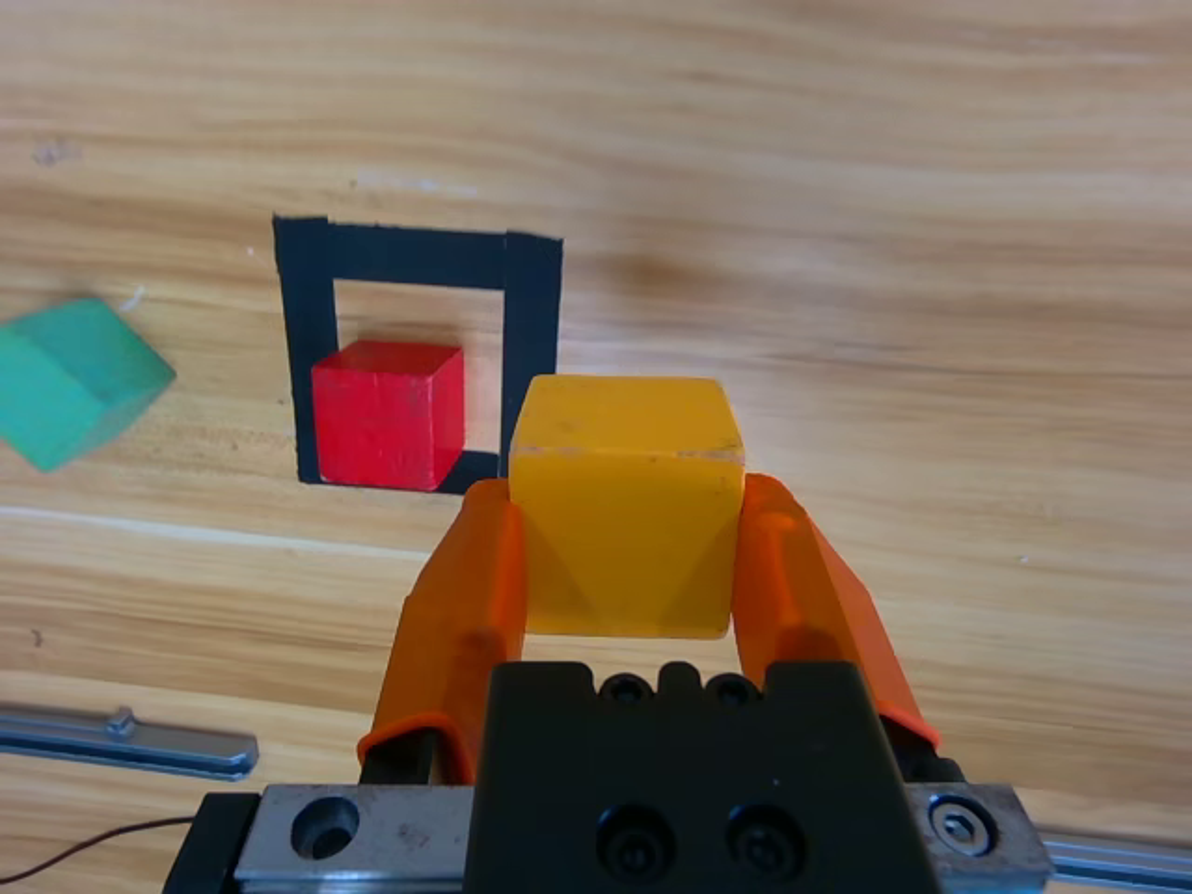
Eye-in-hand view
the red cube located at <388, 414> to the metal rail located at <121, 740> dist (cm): 25
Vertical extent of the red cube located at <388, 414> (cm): 4
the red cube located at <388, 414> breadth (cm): 5
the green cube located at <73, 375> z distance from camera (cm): 24
